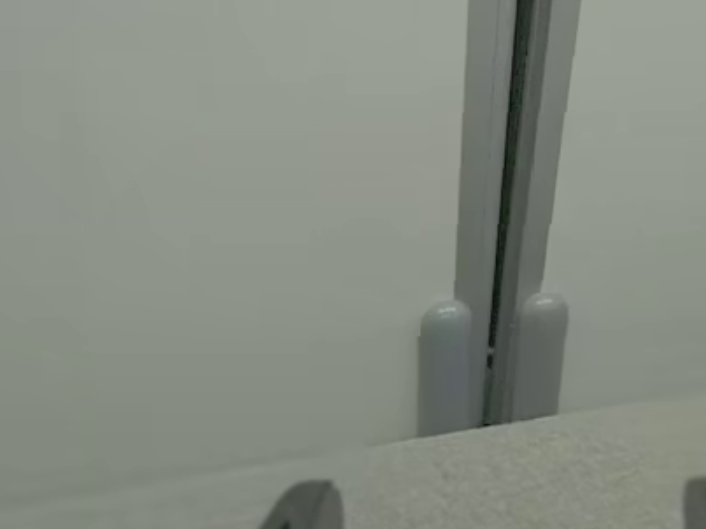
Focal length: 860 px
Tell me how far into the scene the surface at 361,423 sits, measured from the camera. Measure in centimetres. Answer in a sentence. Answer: The distance from the camera to the surface at 361,423 is 67.6 cm.
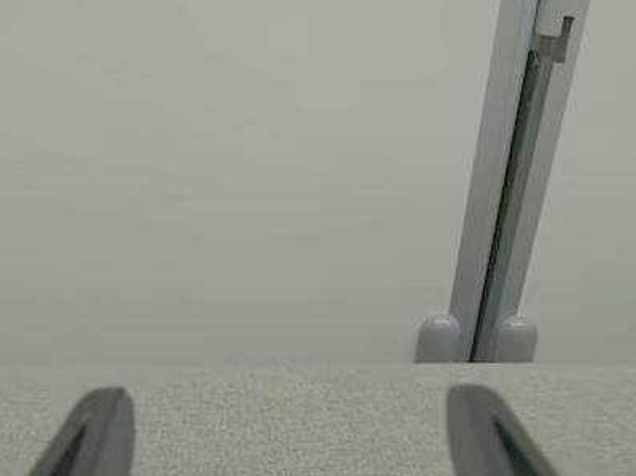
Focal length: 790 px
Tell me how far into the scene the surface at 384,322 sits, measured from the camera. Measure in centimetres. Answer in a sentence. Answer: The distance from the camera to the surface at 384,322 is 75.4 cm.
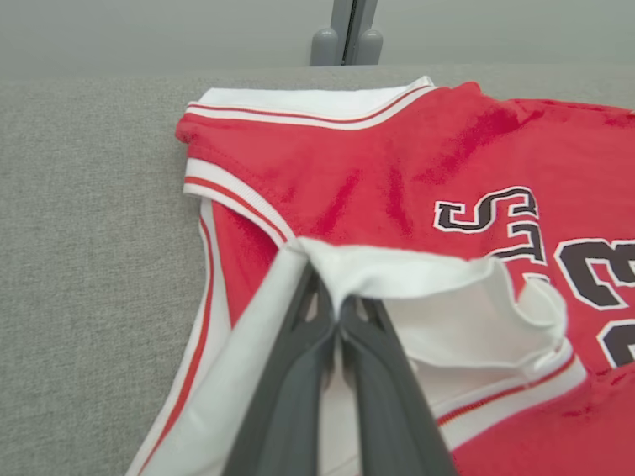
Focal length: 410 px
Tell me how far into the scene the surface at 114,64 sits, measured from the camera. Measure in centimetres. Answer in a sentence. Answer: The distance from the camera to the surface at 114,64 is 60.2 cm.
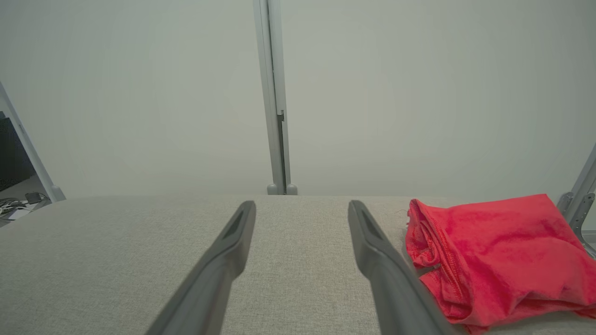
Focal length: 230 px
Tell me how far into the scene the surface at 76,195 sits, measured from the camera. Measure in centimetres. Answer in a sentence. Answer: The distance from the camera to the surface at 76,195 is 100.4 cm.
